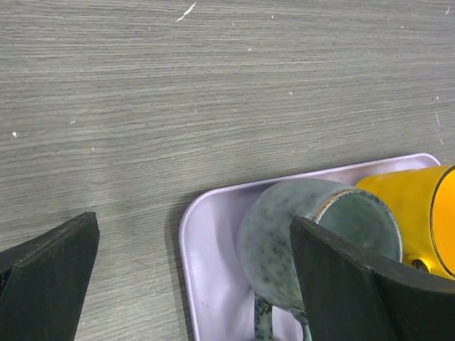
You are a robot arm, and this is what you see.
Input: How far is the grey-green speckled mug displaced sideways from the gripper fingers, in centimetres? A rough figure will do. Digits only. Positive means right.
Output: +11
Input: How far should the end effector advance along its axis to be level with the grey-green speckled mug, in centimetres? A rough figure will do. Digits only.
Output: 5
